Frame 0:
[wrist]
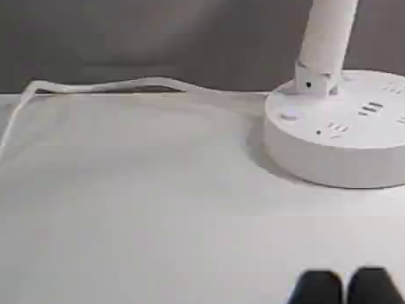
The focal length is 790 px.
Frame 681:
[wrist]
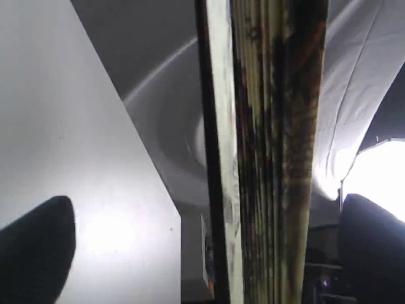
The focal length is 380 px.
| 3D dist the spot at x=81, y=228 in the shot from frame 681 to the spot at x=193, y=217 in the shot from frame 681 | 2.17 m. |
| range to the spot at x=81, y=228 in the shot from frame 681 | 0.36 m. |
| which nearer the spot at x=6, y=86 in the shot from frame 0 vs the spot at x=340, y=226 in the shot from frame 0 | The spot at x=340, y=226 in the shot from frame 0. |
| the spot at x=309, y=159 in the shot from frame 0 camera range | 0.56 m. |
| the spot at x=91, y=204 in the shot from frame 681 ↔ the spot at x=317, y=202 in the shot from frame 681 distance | 2.71 m. |
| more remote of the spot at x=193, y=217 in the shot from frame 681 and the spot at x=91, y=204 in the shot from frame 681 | The spot at x=193, y=217 in the shot from frame 681. |
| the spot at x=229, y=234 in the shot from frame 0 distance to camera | 0.52 m. |
